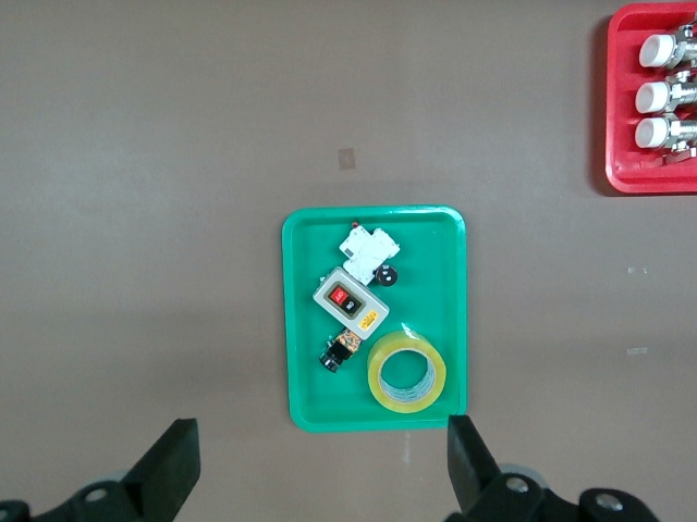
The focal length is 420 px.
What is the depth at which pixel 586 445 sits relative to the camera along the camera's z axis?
663 millimetres

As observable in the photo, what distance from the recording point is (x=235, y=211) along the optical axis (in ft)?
2.04

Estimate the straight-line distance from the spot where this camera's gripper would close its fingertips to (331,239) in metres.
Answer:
0.47

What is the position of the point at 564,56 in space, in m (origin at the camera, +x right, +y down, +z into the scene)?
(0.312, -0.308, 0.613)

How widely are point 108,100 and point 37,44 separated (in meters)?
0.12

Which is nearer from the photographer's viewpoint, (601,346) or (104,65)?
(104,65)

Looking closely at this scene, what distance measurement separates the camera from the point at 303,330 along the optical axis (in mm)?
627

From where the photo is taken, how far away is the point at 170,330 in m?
0.64

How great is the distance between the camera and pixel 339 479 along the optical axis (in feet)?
2.17

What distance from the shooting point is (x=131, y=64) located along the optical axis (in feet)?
1.97

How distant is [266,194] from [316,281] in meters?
0.15

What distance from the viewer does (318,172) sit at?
62.0cm

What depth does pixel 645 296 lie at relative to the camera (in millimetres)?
645

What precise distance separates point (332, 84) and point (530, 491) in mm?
604

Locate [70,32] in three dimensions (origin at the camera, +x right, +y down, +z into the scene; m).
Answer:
(-0.401, -0.333, 0.596)

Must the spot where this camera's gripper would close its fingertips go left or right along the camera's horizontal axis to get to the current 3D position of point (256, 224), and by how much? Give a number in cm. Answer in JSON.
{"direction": "left", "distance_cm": 13.1}

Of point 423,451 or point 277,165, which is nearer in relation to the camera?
point 277,165

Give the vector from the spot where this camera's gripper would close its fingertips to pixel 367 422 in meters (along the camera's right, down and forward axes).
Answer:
(0.034, 0.172, 0.464)

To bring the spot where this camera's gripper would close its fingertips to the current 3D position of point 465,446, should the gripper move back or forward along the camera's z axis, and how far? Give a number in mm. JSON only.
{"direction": "back", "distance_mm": 39}

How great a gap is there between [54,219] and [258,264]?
0.31 m

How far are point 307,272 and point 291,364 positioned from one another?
137 millimetres

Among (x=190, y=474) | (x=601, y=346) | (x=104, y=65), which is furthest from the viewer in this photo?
(x=601, y=346)

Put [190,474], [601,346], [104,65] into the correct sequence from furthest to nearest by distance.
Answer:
[601,346] → [104,65] → [190,474]

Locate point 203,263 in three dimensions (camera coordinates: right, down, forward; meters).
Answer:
(-0.222, -0.003, 0.627)

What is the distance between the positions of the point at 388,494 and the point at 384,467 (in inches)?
1.80

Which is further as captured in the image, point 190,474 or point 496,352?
point 496,352

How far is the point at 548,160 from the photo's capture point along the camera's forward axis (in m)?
0.62
